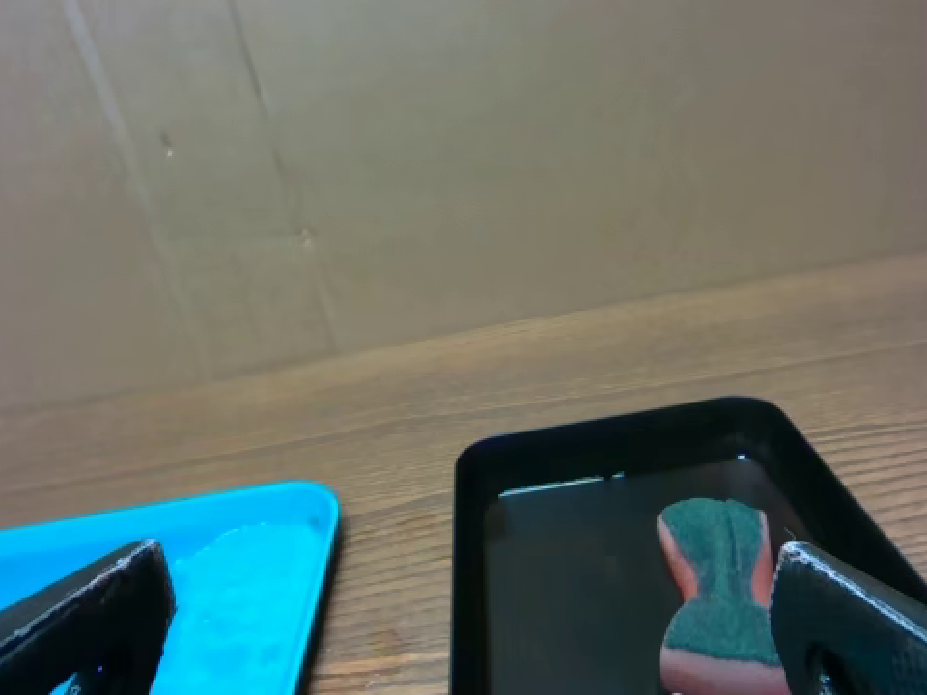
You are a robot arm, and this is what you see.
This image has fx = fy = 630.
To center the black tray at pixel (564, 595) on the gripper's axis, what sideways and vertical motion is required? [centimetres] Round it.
right by 5 centimetres, down by 17 centimetres

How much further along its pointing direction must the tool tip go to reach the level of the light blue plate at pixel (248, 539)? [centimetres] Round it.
around 24 centimetres

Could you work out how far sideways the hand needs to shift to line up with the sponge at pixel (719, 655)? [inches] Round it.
right by 4 inches

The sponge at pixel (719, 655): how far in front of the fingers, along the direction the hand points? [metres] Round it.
around 0.10 metres

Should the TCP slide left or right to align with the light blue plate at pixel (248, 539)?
left

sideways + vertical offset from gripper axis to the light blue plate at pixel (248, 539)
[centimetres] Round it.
left by 14 centimetres, down by 21 centimetres

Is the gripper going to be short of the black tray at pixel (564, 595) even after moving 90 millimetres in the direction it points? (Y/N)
Y

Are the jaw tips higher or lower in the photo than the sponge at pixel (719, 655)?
higher

